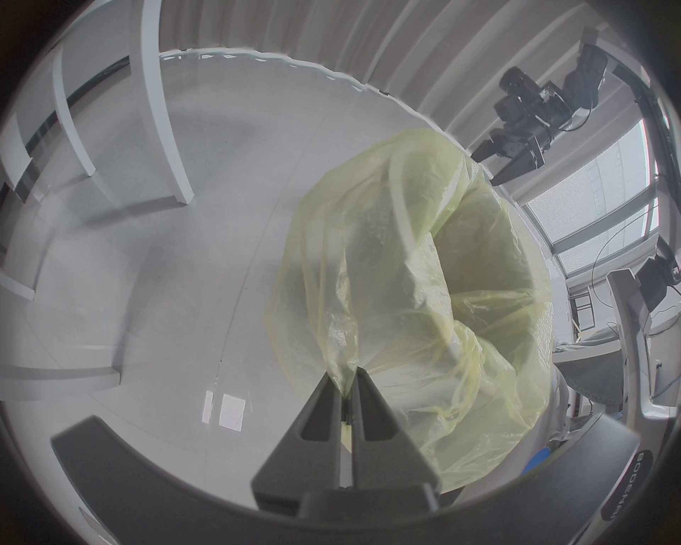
viewer distance to the point at (247,246) = 293 mm.
viewer distance to the point at (302,212) = 344 mm.
viewer distance to the point at (256,120) = 398 mm.
